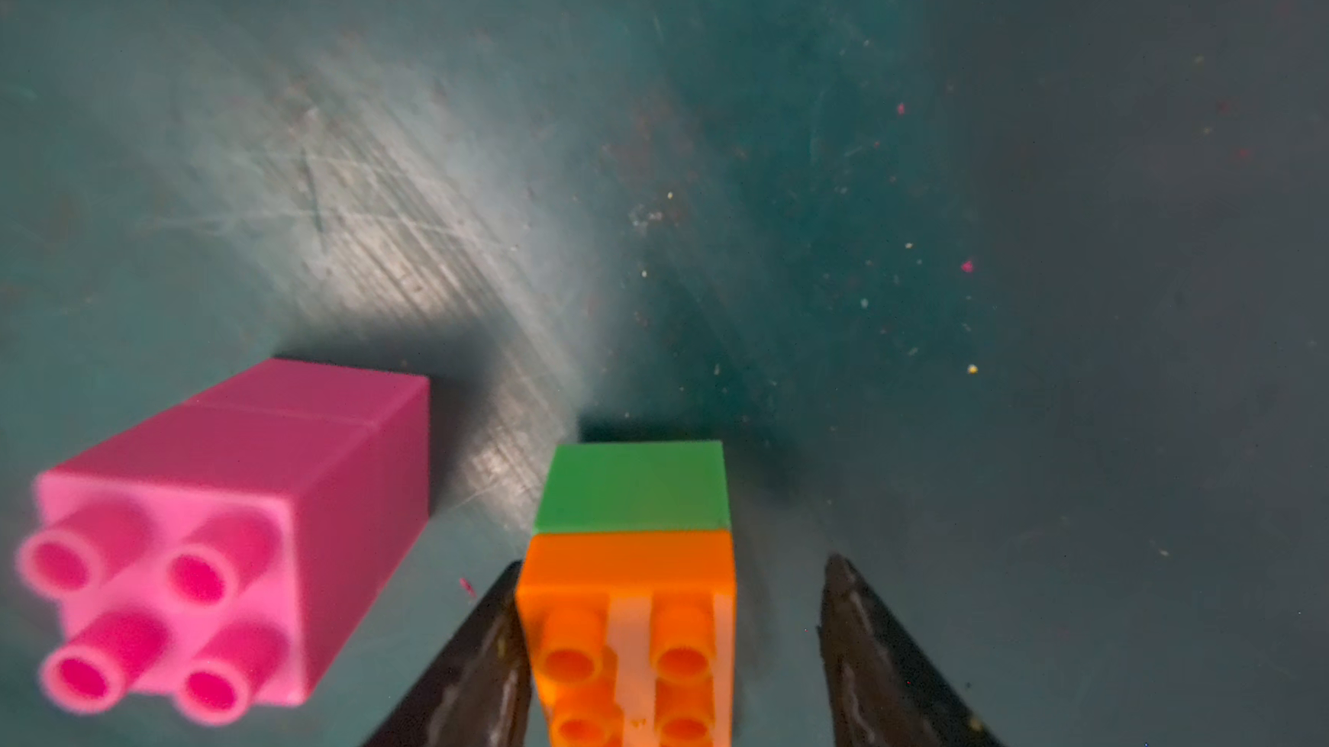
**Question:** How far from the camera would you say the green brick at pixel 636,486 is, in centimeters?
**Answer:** Somewhere near 8.9 centimeters.

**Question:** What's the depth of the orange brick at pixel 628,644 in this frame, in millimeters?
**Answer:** The depth is 76 millimeters.

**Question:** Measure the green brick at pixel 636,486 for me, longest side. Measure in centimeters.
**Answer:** 3.2 centimeters or so.

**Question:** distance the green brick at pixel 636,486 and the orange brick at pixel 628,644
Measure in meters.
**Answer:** Close to 0.022 meters.

